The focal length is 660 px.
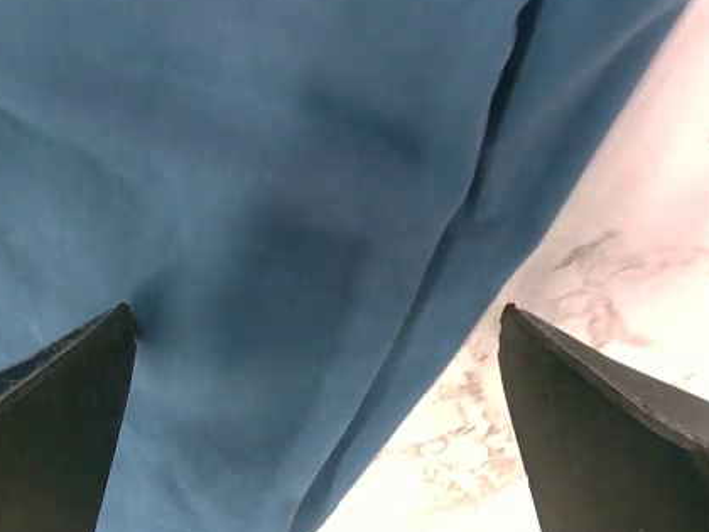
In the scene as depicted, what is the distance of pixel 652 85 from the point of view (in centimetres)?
13.3

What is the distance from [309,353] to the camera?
0.514 feet

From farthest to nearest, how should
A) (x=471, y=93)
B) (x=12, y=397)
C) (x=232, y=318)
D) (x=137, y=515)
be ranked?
(x=137, y=515) → (x=232, y=318) → (x=471, y=93) → (x=12, y=397)

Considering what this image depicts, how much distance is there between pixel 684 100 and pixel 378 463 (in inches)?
4.43

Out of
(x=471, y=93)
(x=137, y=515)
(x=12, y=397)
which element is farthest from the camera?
(x=137, y=515)

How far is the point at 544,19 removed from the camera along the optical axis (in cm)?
12.7

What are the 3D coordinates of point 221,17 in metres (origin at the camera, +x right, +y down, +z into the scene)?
(-0.028, -0.052, 0.134)

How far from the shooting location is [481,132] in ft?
0.440

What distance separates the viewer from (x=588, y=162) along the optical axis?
0.140 meters

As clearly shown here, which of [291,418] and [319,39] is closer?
[319,39]

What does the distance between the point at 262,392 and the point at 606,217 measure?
0.291 feet

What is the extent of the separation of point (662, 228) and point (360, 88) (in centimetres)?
7.1

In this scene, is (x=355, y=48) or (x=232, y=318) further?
(x=232, y=318)

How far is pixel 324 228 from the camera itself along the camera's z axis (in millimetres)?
145

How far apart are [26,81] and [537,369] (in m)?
0.124

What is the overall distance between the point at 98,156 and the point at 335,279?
6.1 centimetres

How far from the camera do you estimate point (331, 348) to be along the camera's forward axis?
15.5 cm

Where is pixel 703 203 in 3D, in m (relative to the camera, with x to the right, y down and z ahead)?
(0.072, -0.013, 0.139)

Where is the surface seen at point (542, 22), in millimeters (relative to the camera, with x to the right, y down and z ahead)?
(37, -47, 127)

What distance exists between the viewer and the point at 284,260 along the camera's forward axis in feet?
0.489

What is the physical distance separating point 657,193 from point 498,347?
0.155 ft

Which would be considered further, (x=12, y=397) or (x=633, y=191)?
(x=633, y=191)

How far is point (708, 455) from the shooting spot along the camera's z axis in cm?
7.3
